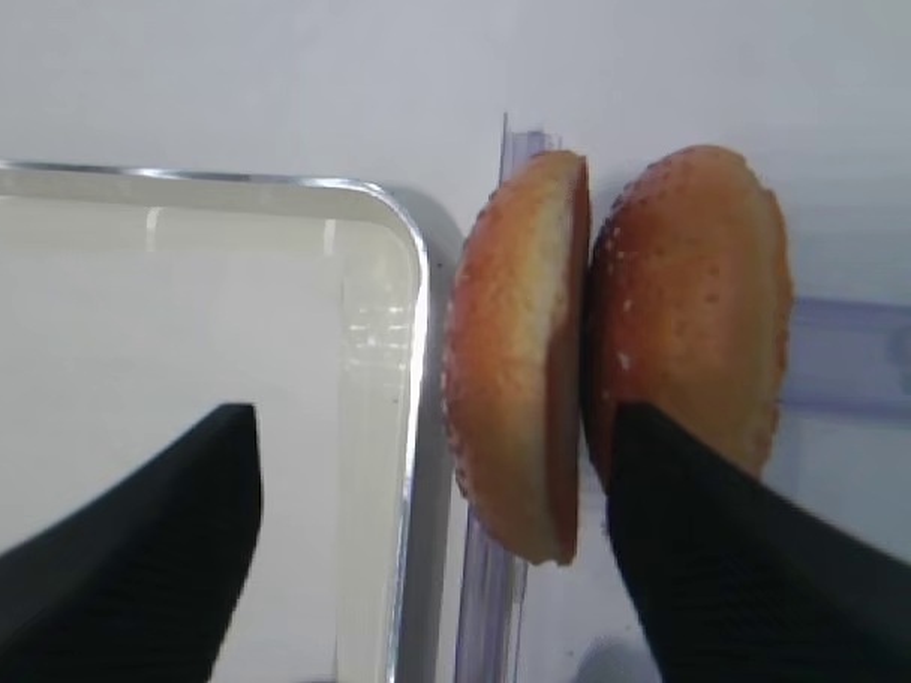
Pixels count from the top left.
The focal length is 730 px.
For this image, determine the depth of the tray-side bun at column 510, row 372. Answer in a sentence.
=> It's about 5.1 inches away.
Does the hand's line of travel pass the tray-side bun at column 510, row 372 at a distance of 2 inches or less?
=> Yep.
